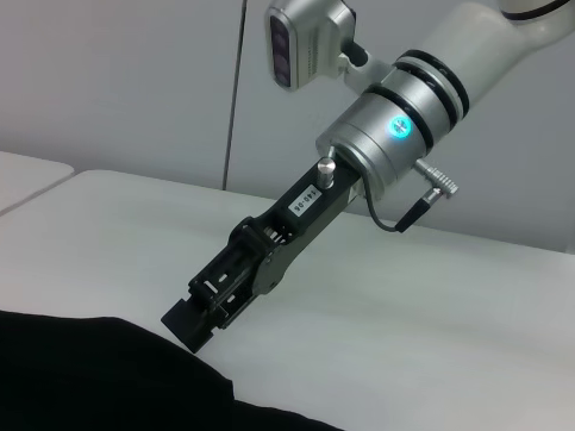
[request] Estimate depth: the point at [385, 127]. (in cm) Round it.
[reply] 43 cm
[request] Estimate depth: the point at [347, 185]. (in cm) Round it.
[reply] 42 cm
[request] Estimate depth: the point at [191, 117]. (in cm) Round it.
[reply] 82 cm
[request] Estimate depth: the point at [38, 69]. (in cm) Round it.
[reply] 82 cm
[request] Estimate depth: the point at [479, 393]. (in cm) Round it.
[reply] 48 cm
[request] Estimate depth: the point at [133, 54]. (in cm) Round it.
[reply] 81 cm
